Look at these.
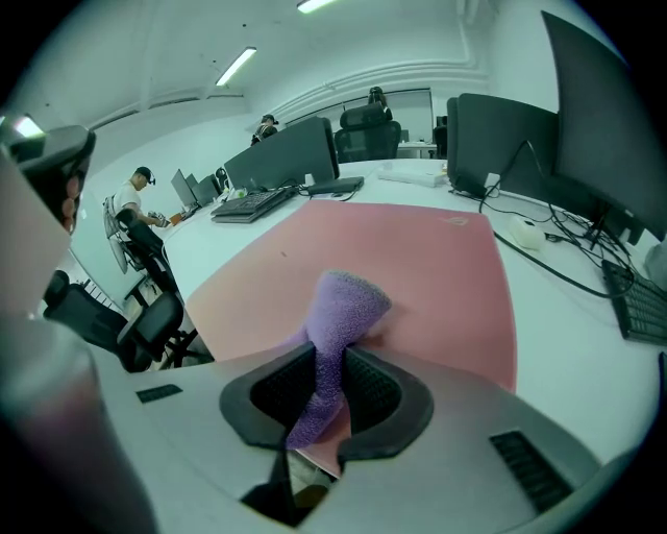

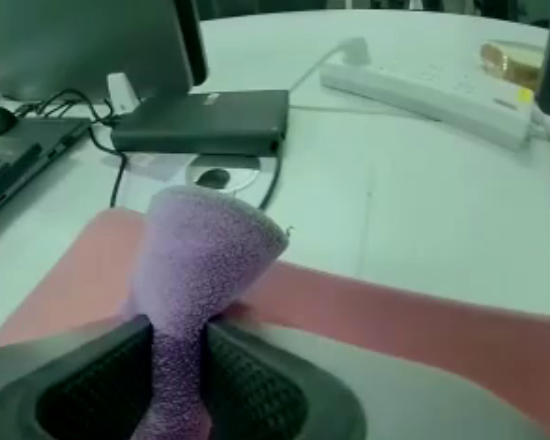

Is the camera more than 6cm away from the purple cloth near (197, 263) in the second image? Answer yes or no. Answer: yes
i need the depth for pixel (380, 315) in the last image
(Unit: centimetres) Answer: 15.4cm
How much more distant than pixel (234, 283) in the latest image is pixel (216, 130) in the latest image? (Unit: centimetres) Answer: 13.8cm
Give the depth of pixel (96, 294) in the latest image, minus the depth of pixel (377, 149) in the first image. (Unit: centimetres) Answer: -78.1cm
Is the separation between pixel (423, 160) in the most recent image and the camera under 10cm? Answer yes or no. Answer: no
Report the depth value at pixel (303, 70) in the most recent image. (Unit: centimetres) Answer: 38.6cm
